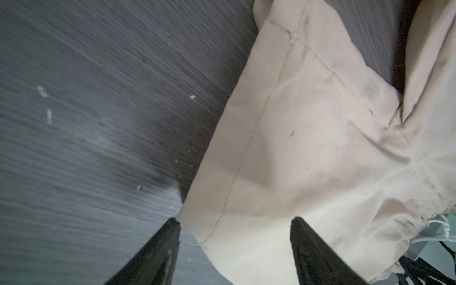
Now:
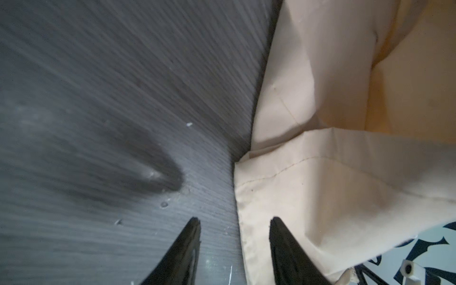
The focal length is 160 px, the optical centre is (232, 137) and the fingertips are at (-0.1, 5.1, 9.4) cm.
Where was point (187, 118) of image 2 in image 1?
[190, 91]
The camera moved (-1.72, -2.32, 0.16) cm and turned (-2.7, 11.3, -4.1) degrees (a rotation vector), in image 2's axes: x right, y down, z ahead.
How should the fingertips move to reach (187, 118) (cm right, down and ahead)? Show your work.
Same point in image 1: (190, 91)
Lens distortion: small
Without the rotation = (190, 91) rotated by (2.7, -11.3, 4.1) degrees = (157, 75)
Disparity in y = 75 - 118 = -43 px
Pixels from centre = 75 - 137 = -62 px
Depth = (focal length * move down - pixels from centre * move ahead) / disparity = (160 * (-2.32) - (-62) * 0.16) / (-43) = (-371.2 - (-9.92)) / (-43) = -361.28 / (-43) = 8.4 cm
Right of the camera = (x - centre x) * depth / focal length = (187 - 232) * 8.4 / 160 = -2.4 cm
Down from the camera = (y - centre y) * depth / focal length = (118 - 137) * 8.4 / 160 = -1.0 cm
Offset = (right, down, depth) - fingertips = (-2.4, -1.0, 8.4) - (-0.1, 5.1, 9.4) = (-2.3, -6.1, -1.0) cm
Between the fingers? no
